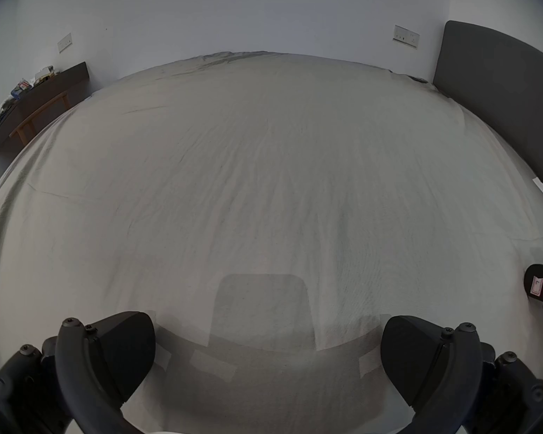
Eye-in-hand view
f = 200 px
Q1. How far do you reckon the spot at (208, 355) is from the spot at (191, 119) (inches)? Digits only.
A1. 10

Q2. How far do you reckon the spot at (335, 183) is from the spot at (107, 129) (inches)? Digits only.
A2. 14

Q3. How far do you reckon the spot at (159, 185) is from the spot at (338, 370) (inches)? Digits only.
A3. 7

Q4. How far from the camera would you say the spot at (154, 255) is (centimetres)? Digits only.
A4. 11

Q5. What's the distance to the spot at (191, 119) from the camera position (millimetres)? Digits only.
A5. 226

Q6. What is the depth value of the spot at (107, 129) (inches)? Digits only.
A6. 9

